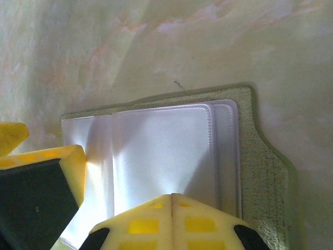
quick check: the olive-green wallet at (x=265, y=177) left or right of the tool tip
With respect to the fingers, the olive-green wallet at (x=265, y=177) is located on the right.
